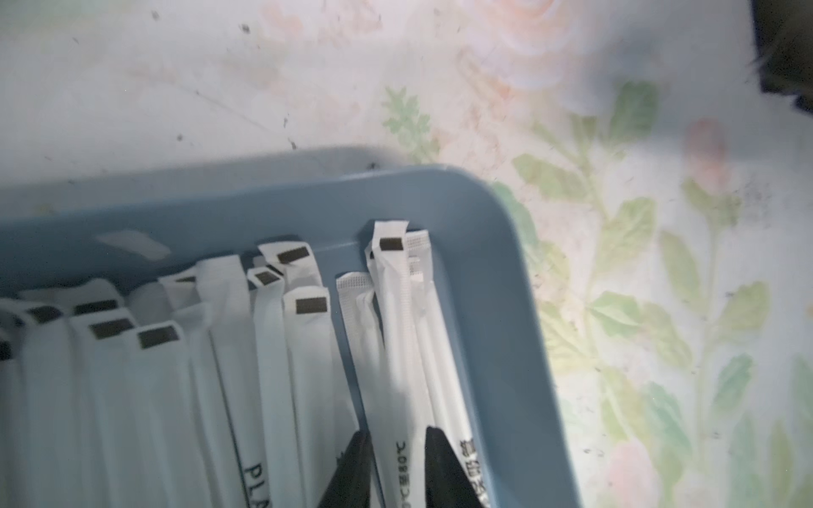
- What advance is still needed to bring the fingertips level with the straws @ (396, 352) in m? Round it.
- 0.02m.
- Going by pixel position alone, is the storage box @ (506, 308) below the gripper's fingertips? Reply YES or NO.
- NO.
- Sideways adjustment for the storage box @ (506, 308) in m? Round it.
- Right 0.04m.
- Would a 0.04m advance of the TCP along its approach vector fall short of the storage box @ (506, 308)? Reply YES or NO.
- NO.
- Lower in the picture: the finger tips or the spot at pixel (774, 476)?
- The spot at pixel (774, 476).
